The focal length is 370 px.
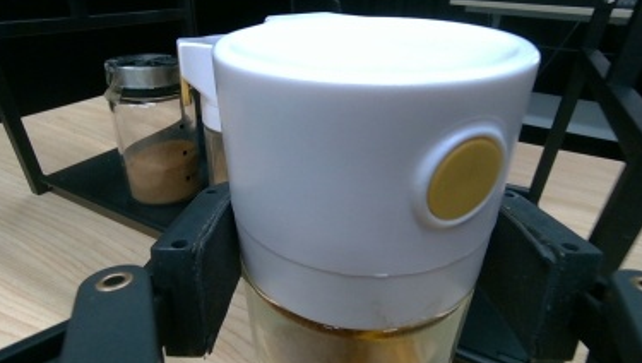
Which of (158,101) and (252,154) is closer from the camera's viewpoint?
(252,154)

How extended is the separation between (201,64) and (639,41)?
0.669 ft

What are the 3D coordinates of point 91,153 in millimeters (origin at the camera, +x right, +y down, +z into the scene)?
(-237, -29, 384)

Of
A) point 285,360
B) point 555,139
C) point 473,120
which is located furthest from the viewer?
point 555,139

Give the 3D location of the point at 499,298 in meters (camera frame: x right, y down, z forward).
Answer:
(0.039, 0.026, 0.081)

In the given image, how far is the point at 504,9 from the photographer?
4.271 ft

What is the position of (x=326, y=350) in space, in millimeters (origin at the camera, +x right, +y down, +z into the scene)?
(1, 32, 71)

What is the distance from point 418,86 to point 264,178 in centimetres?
2.7

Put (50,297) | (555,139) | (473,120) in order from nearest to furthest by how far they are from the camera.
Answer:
1. (473,120)
2. (50,297)
3. (555,139)

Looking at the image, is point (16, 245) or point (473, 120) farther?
point (16, 245)

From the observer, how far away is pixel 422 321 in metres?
0.068

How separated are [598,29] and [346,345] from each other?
31.5 centimetres

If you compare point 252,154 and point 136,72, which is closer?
point 252,154

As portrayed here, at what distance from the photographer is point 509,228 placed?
0.077m

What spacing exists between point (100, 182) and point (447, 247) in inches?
12.66

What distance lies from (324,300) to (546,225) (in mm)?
47

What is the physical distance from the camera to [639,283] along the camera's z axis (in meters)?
0.061

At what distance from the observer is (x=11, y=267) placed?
235 millimetres

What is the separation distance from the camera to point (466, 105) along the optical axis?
4.8 cm

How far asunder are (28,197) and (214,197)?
312 mm

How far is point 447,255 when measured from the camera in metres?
0.063

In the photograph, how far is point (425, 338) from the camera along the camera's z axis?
71 mm

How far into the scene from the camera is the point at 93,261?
0.246 meters
